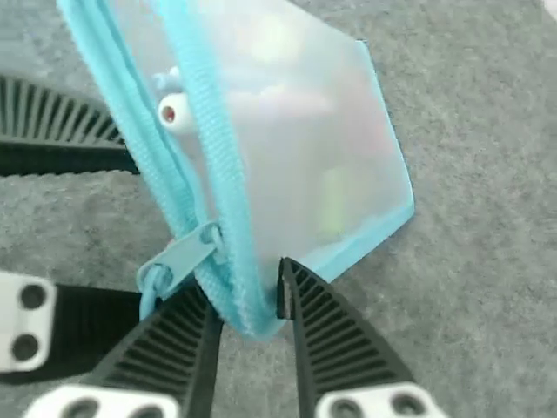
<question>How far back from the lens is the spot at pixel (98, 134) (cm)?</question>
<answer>~13.8 cm</answer>
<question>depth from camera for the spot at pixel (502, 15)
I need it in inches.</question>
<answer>~13.1 in</answer>
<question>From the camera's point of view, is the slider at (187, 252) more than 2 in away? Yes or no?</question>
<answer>Yes</answer>
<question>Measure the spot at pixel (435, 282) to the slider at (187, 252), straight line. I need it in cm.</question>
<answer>~20.2 cm</answer>
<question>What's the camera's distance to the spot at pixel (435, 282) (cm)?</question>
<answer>~26.2 cm</answer>
